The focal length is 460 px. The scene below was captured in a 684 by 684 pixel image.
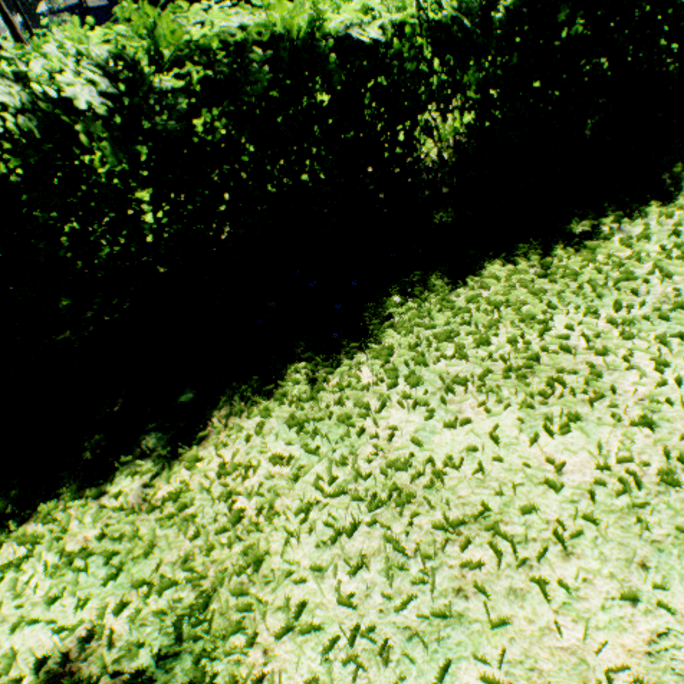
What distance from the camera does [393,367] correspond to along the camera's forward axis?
3601 mm

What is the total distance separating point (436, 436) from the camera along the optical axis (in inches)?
123

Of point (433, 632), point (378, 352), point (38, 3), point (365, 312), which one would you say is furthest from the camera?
point (38, 3)

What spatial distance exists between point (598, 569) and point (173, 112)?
4624mm

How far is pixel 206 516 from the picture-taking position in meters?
3.06

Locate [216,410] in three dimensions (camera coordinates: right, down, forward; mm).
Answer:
(-968, 517, 3726)

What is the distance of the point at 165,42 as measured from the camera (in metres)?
3.59

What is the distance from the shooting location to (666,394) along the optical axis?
3018 mm

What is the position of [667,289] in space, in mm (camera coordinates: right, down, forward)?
(2830, -460, 3788)

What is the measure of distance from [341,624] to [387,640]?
25 centimetres

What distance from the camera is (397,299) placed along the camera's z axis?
4.23 metres

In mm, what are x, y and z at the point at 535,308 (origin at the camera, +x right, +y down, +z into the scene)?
(1660, -297, 3818)

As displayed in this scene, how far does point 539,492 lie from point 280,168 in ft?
12.8

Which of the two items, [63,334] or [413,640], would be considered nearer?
[413,640]

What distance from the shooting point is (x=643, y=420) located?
284 cm

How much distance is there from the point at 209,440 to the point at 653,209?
16.2ft

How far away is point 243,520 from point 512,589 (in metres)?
1.59

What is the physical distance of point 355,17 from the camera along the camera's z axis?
13.5 ft

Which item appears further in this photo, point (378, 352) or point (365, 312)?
point (365, 312)

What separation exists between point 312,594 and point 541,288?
3027 millimetres

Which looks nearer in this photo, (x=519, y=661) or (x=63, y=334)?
(x=519, y=661)

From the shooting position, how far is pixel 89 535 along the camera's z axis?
125 inches

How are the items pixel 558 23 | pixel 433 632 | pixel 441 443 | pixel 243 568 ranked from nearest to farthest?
1. pixel 433 632
2. pixel 243 568
3. pixel 441 443
4. pixel 558 23
